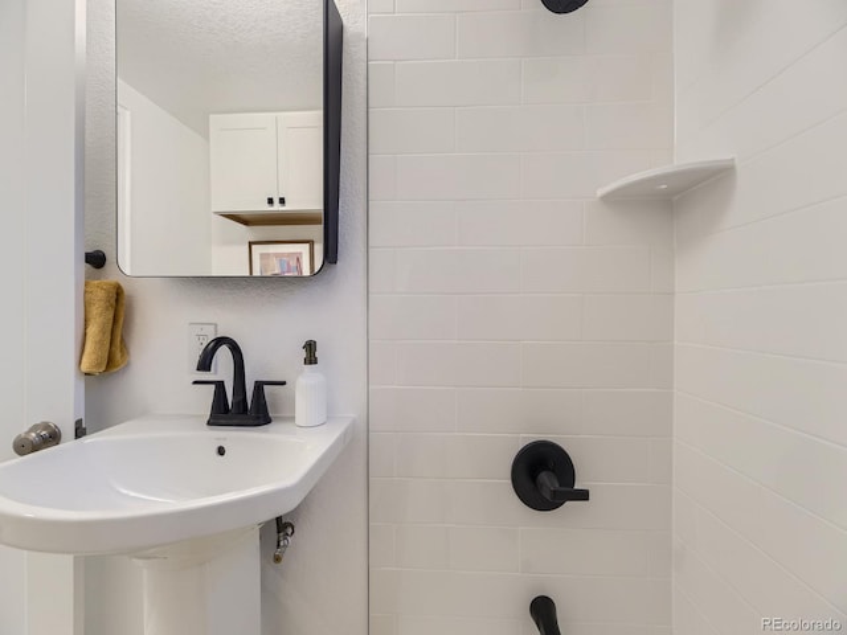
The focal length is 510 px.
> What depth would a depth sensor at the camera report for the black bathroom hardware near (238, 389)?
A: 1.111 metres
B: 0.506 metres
A
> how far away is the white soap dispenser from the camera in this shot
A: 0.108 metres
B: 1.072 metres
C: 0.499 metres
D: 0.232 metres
B
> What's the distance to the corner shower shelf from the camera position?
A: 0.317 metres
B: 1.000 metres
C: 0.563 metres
B
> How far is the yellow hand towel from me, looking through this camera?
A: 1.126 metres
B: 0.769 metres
A
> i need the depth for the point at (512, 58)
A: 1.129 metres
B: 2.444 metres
A
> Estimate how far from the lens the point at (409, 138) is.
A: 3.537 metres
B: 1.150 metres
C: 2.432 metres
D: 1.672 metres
B
